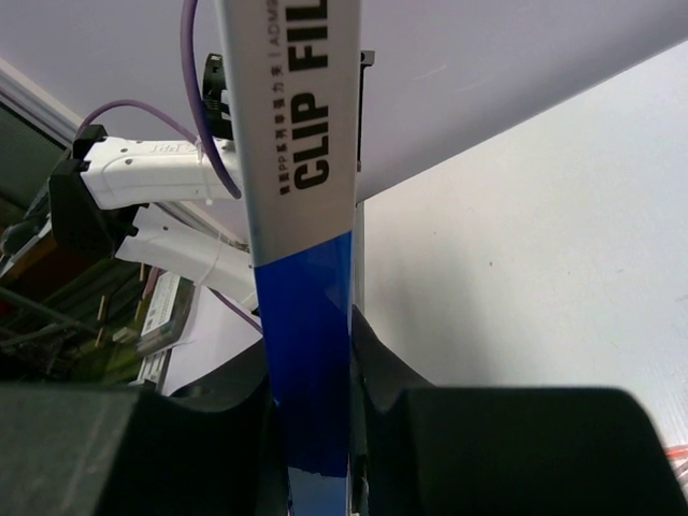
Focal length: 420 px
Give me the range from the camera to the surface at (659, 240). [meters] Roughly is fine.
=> 0.46 meters
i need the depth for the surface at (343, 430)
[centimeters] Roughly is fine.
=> 9 centimeters
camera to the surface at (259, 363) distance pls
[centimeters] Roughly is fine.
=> 9 centimeters
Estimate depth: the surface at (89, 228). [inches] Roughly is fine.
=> 18 inches
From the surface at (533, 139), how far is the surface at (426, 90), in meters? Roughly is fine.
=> 0.19 meters
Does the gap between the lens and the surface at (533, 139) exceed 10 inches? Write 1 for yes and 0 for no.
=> 1
